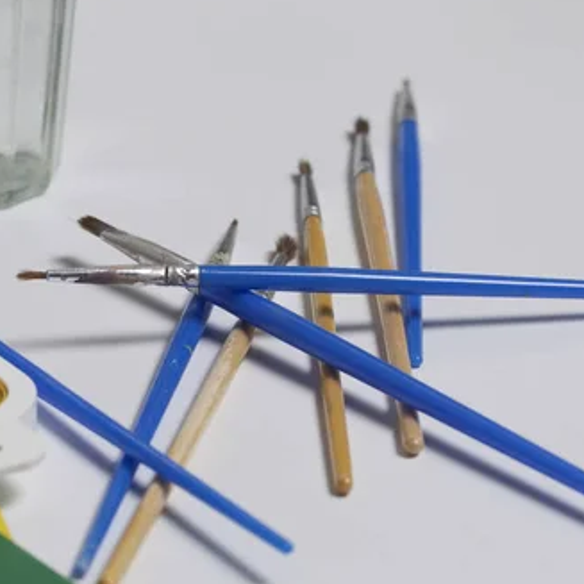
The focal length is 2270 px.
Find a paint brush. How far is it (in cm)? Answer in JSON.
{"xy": [91, 417], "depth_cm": 47.6}
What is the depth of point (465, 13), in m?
0.76
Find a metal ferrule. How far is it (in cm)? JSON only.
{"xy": [129, 275], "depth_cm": 51.7}
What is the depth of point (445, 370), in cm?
52.2
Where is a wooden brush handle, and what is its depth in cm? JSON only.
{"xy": [388, 300], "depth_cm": 53.4}
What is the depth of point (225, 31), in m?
0.73
